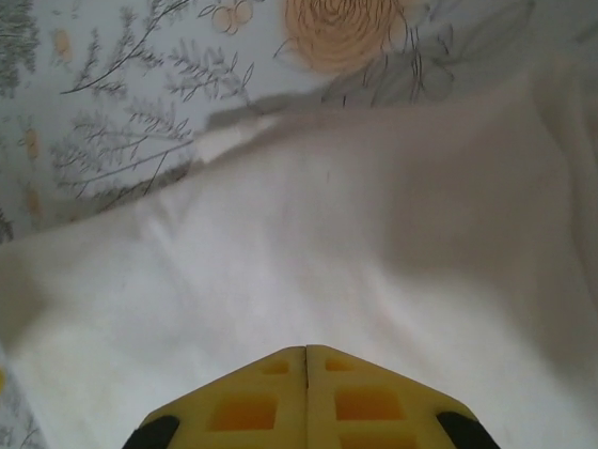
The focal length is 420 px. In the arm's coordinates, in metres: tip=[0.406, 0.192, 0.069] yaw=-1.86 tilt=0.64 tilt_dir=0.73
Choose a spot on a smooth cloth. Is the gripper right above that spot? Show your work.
Smooth cloth: pixel (362, 229)
Spot straight below the gripper: (380, 305)
Offset right in the image ≈ -0.006 m
Offset up in the image ≈ 0.024 m
Image right, in the arm's axes = (cos(yaw), sin(yaw)) = (cos(-1.86), sin(-1.86)) = (-0.285, -0.958)
Image up, in the arm's axes = (-sin(yaw), cos(yaw)) = (0.958, -0.285)
Move = offset right × image right + offset up × image up = -0.006 × (-0.285, -0.958) + 0.024 × (0.958, -0.285) = (0.025, -0.001) m
Goal = tip + move = (0.406, 0.192) + (0.025, -0.001) = (0.431, 0.191) m
Distance to move = √(0.025² + (-0.001)²) = 0.025 m
Lined up (within 0.02 m)? 0.025 ≥ 0.02, so no
